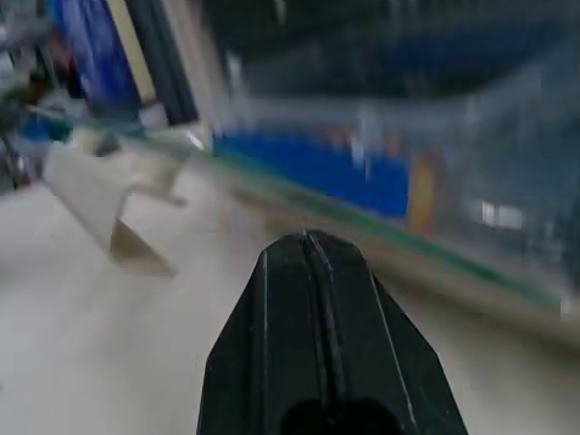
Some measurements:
Depth estimate for pixel <450, 427>, please.
1. 6.0cm 2. 3.0cm
1.
How far into the scene is pixel <322, 250>, counting from the camera?
1. 4.1cm 2. 15.7cm 3. 8.0cm 4. 2.1cm
3.
Distance of pixel <274, 333> from the lens?
1. 3.6cm 2. 1.1cm 3. 2.0cm 4. 6.4cm
4.
Along the viewing direction, how far away is pixel <178, 20>?
1. 35.0cm 2. 52.8cm
1.
Which of pixel <185, 49> or pixel <431, 361> is the shorter distance from the camera?
1. pixel <431, 361> 2. pixel <185, 49>
1.
Estimate the distance from the camera to pixel <207, 34>.
1. 69.7cm 2. 17.8cm 3. 35.3cm
3.
